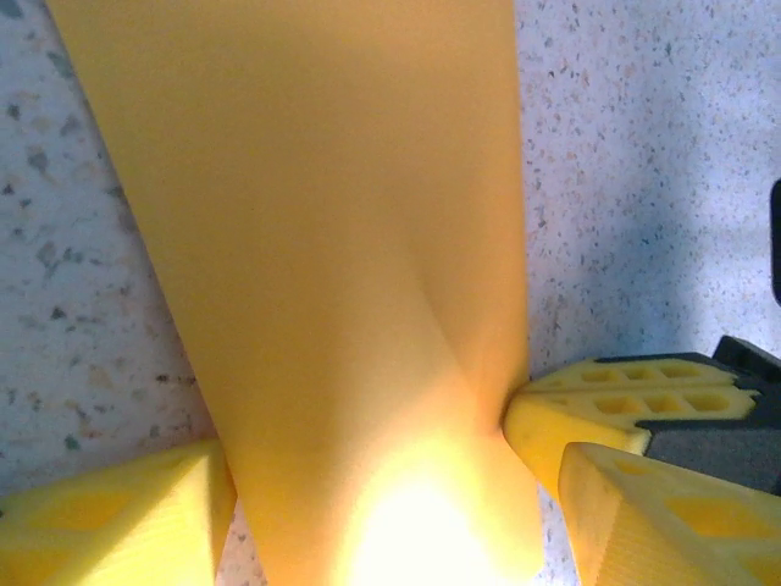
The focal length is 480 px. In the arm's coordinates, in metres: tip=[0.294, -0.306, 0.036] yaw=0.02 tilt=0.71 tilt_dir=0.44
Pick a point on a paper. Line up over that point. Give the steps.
Paper: pixel (330, 244)
Going straight down, the gripper lands at: (341, 427)
Error right in the picture ≈ -0.001 m
Error up in the picture ≈ 0.042 m
Picture right, in the arm's axes = (cos(yaw), sin(yaw)) = (cos(0.02), sin(0.02)) = (1.000, 0.020)
Picture up, in the arm's axes = (-sin(yaw), cos(yaw)) = (-0.020, 1.000)
Move = error right × picture right + error up × picture up = -0.001 × (1.000, 0.020) + 0.042 × (-0.020, 1.000) = (-0.002, 0.042) m
New position = tip + move = (0.294, -0.306) + (-0.002, 0.042) = (0.292, -0.264) m
Length of the move = √((-0.002)² + 0.042²) = 0.042 m
Lined up to begin with (within 0.02 m)? 0.042 ≥ 0.02, so no
